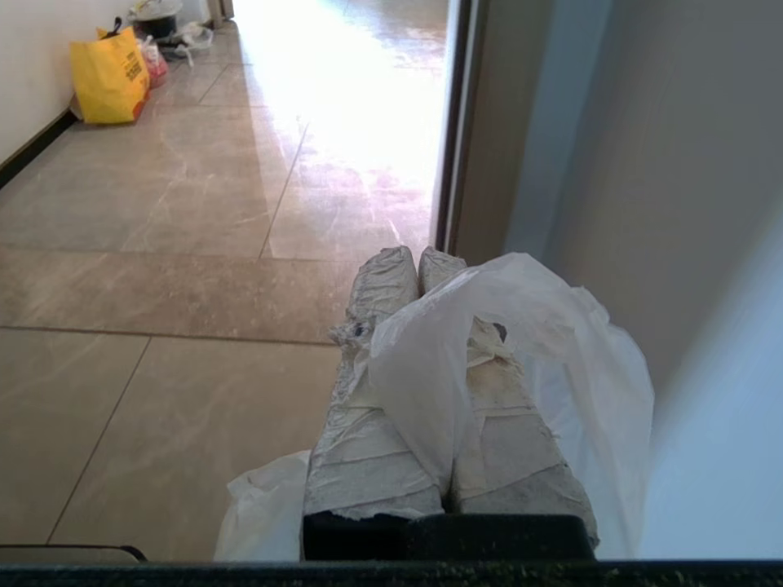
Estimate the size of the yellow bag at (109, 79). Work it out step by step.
True span ≈ 24.2 cm
Edges: (75, 89), (147, 70)
Span in the image = √((147 - 75)² + (89 - 70)²) = 74 px
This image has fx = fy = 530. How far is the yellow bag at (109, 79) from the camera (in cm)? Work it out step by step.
Distance = focal length × true span / span in the image = 530 × 24.2 / 74 = 173.3 cm
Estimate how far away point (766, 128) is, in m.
0.346
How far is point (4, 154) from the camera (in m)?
1.456
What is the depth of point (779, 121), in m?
0.335
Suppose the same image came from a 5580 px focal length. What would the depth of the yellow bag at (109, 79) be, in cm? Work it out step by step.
Distance = focal length × true span / span in the image = 5580 × 24.2 / 74 = 1824.8 cm
